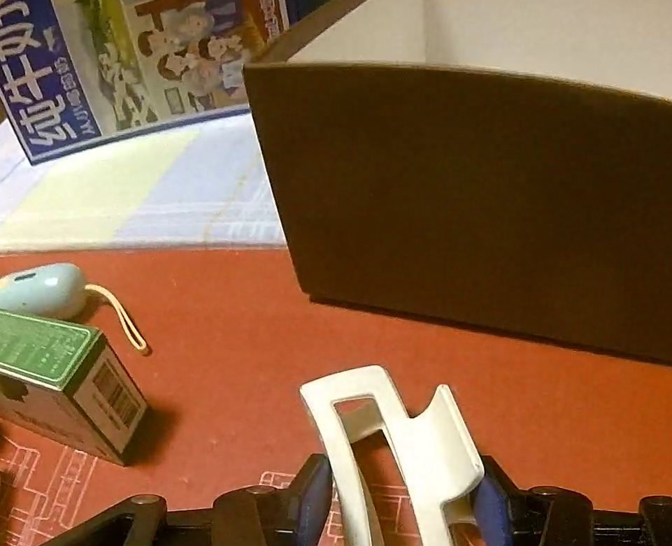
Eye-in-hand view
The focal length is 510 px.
Tell me the distance from the viewpoint to the surface at <203, 60>.
Answer:
Roughly 38.2 cm.
Looking at this photo, would you say the surface at <98, 317> is nearer to the camera than the surface at <209, 198>?
Answer:
Yes.
ok so the surface at <60, 403> and the surface at <226, 12>, which one is further away from the camera in this shot
Answer:
The surface at <226, 12>.
